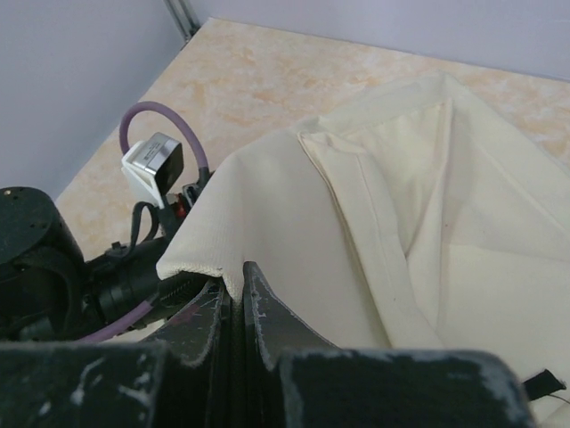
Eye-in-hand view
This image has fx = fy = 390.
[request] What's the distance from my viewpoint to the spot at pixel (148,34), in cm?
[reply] around 65.8 centimeters
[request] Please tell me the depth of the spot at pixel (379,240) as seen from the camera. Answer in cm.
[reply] around 32.2 centimeters
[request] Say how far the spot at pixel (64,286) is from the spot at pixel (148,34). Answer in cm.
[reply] around 58.7 centimeters
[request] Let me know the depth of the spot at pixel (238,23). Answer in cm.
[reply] around 65.5 centimeters
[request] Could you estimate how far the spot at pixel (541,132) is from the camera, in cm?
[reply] around 44.0 centimeters
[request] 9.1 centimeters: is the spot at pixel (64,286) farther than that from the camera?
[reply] yes
